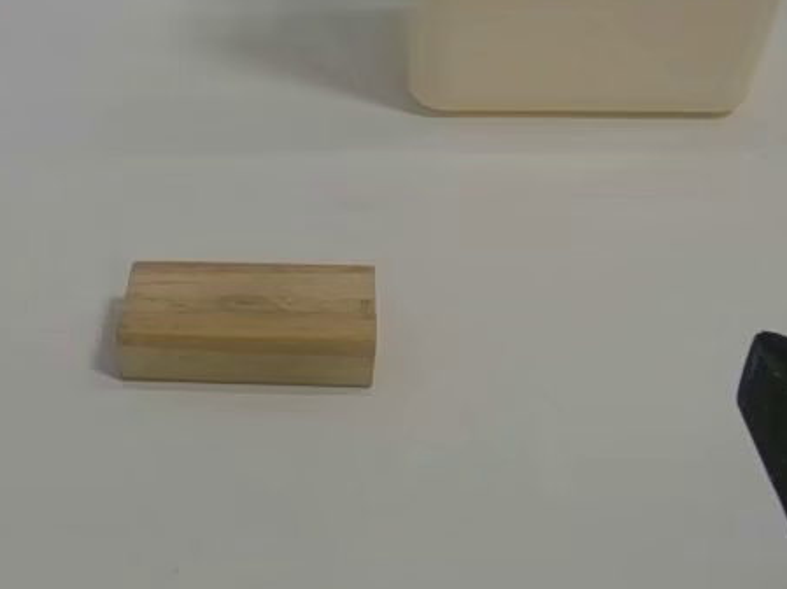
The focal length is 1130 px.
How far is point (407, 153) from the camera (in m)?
0.357
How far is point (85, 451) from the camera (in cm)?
26.4
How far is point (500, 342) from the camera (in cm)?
28.8
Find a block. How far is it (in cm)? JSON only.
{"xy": [223, 319], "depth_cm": 27.4}
